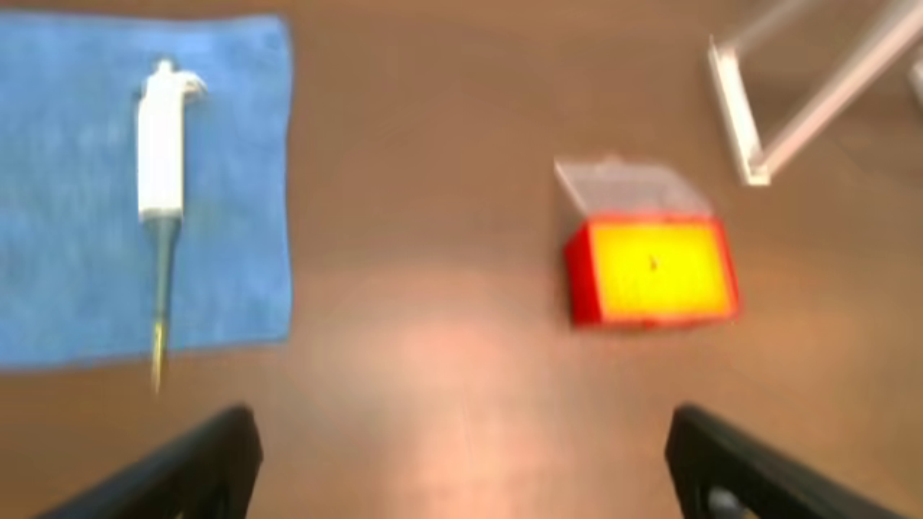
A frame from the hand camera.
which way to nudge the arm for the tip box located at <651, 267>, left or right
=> Right
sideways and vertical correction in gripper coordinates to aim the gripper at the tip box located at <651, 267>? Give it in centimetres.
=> Right 14.5 centimetres / down 10.1 centimetres
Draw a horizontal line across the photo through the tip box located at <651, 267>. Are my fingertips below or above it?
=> Below
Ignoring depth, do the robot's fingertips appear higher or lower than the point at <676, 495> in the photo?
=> Higher
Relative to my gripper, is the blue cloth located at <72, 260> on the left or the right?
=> Left
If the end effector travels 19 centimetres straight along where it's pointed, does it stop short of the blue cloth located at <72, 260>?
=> Yep
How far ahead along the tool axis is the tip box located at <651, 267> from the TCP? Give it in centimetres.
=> Approximately 28.0 centimetres
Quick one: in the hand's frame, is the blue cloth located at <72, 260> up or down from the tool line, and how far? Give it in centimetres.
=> Down 8.8 centimetres
